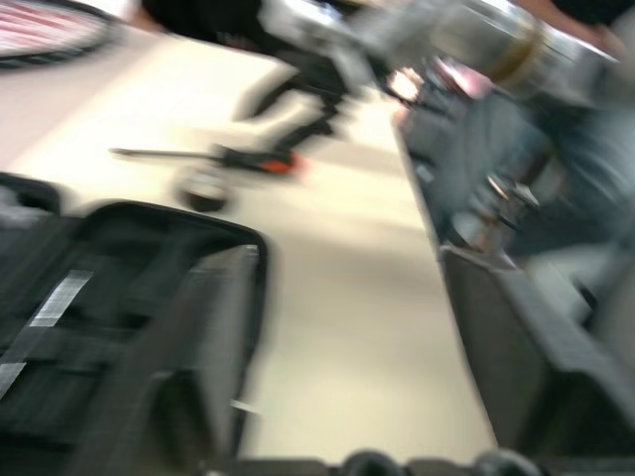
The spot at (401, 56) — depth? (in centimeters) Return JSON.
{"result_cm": 31.8}

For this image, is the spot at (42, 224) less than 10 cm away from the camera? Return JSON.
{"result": false}

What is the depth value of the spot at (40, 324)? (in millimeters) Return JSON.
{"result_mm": 177}

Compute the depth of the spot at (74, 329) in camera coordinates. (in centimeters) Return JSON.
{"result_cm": 18.0}

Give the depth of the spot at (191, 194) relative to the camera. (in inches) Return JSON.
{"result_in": 12.1}

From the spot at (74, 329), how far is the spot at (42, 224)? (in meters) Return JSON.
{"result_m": 0.076}

